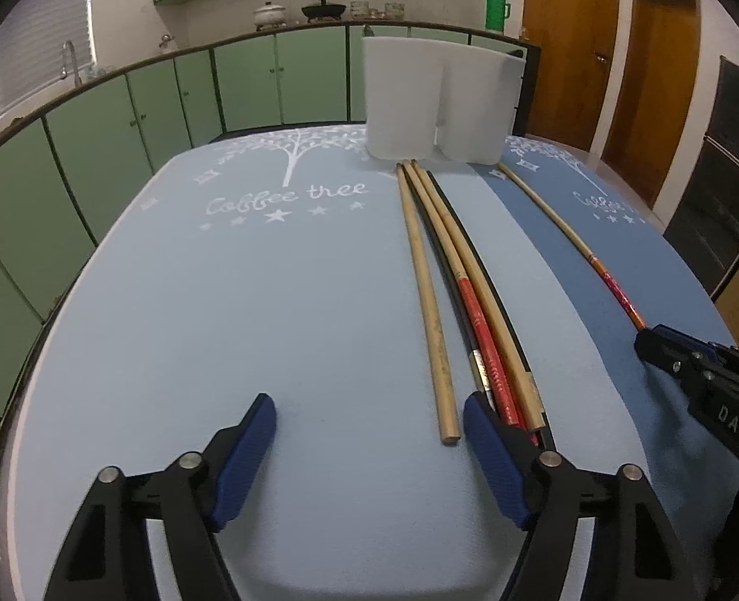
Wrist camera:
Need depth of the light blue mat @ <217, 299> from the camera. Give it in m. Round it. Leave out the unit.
0.16
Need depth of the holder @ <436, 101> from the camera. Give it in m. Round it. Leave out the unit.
0.24
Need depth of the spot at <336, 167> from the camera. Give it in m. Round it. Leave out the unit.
0.27
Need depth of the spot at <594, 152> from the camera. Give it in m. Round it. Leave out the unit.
2.10
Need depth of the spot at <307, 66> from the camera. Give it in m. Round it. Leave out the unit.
1.57
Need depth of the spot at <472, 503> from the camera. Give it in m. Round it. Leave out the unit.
0.09
